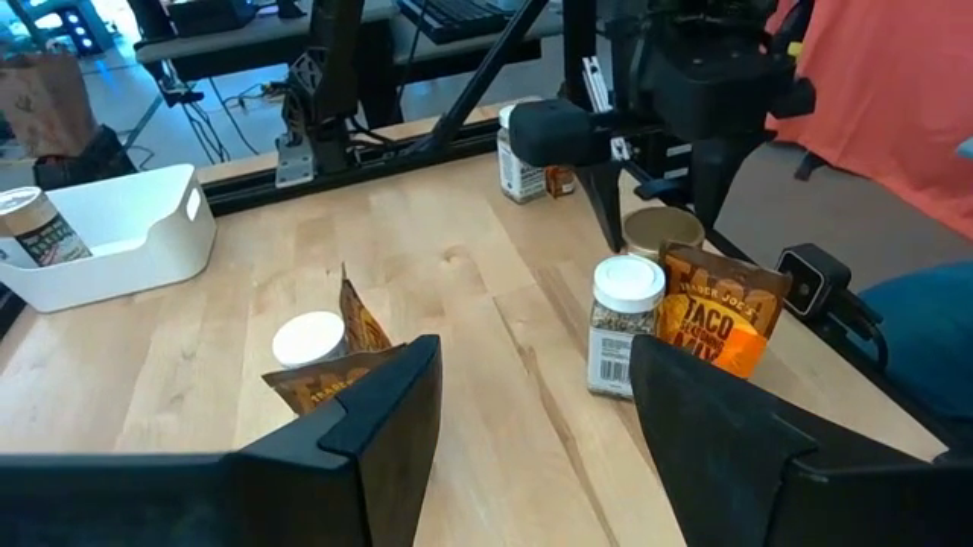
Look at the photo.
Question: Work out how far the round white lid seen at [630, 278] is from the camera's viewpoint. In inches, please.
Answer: 12.3

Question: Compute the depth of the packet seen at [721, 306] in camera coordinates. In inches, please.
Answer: 12.1

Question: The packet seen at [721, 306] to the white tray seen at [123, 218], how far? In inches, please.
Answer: 26.0

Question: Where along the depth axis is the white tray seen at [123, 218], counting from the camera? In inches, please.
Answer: 23.3

